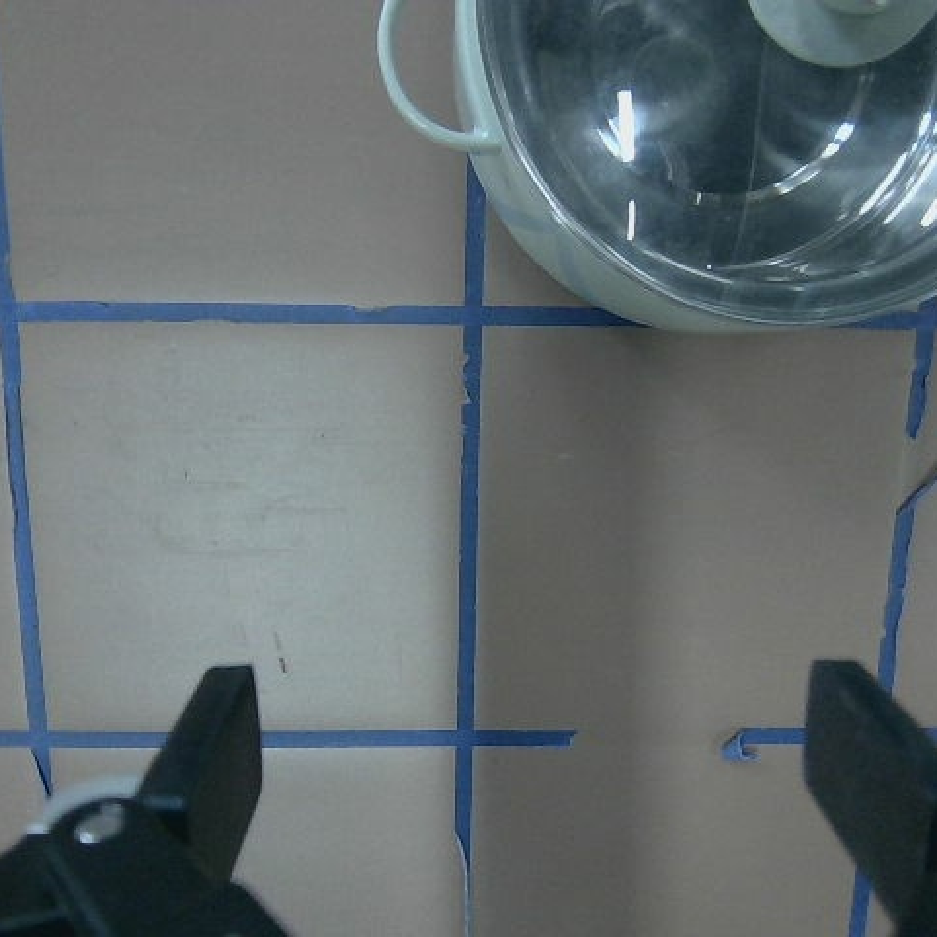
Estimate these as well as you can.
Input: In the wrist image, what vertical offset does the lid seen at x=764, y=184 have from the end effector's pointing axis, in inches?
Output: 4.4 inches up
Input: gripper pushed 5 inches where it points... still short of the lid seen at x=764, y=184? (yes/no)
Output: yes
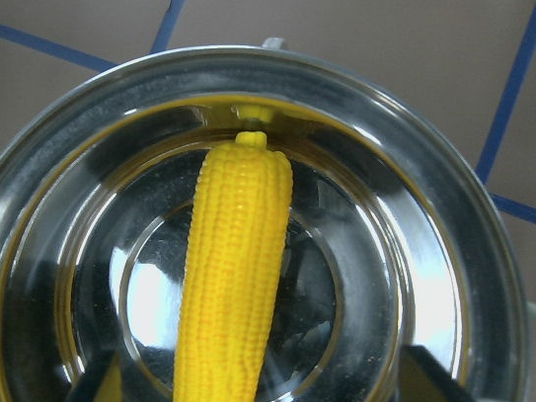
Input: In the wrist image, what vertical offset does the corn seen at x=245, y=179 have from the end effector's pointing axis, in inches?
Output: 2.3 inches up
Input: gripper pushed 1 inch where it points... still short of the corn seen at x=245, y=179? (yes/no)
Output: yes
